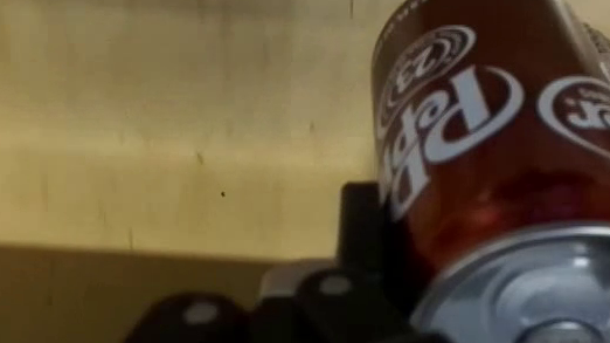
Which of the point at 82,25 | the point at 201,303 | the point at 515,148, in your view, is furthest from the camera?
the point at 82,25

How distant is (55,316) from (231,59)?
0.145 metres

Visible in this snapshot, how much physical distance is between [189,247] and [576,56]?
233 millimetres

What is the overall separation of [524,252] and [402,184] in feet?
0.100

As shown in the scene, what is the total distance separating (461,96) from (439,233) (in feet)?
0.108

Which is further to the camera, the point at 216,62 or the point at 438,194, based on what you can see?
the point at 216,62

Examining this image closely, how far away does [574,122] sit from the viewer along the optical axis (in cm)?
14.7

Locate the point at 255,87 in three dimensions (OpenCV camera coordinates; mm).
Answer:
(-19, -33, 338)

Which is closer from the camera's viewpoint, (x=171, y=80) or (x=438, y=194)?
(x=438, y=194)

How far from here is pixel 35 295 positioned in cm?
38.5

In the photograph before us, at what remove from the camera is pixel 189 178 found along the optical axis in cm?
35.7

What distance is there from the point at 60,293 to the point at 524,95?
0.917 ft

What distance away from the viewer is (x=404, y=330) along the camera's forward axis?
4.39 inches

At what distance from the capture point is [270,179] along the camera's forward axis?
0.356 m

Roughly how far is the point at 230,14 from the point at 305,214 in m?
0.090

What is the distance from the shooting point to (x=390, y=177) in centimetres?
16.2

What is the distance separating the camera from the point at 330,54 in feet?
1.086

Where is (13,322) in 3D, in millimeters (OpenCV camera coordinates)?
(-127, 66, 391)

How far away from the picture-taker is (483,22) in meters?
0.179

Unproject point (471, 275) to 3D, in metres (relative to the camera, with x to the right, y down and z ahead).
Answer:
(0.026, 0.016, 0.133)

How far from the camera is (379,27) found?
325 mm

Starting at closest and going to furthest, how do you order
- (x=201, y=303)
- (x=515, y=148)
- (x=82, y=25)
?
(x=201, y=303)
(x=515, y=148)
(x=82, y=25)

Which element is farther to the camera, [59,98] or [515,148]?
[59,98]
